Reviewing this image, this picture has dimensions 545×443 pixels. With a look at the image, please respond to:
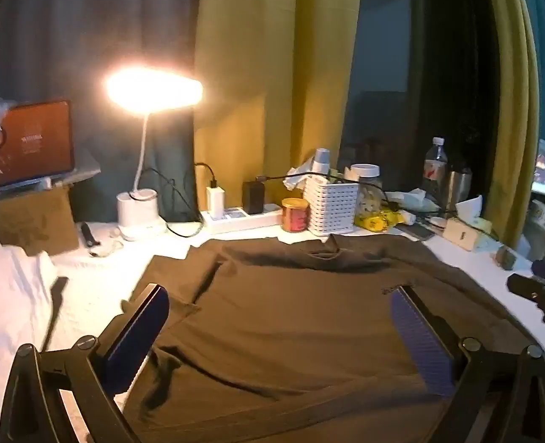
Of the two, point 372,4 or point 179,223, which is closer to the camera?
point 179,223

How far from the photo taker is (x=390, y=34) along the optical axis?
0.798 meters

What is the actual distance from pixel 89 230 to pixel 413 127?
1.206m

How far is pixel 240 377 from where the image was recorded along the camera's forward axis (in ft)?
0.733

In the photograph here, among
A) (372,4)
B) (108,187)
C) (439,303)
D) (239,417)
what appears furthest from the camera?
(372,4)

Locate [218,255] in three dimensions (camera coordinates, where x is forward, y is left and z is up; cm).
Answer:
(41.4, 8.7, -5.5)

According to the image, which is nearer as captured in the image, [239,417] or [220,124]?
[239,417]

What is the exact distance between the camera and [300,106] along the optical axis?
0.530m

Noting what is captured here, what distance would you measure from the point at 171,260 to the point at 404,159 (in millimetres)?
962

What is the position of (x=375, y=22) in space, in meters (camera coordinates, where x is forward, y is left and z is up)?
(0.761, -0.414, 0.808)

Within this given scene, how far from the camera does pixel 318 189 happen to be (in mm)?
505

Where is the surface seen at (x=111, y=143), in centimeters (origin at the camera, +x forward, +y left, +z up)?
(43.1, 32.4, 15.3)

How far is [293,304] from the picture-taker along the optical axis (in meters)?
0.336

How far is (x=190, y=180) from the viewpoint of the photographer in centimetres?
54.0

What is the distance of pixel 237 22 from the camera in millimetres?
379

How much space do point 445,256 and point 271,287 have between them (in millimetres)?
367

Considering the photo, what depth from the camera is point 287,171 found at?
0.620 metres

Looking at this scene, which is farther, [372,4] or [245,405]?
[372,4]

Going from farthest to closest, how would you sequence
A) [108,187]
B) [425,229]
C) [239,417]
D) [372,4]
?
1. [372,4]
2. [425,229]
3. [108,187]
4. [239,417]

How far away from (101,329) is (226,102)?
442 millimetres

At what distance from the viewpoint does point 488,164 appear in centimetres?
69.5

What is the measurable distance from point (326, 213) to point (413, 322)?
17.44 inches

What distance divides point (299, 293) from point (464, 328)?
0.821 feet
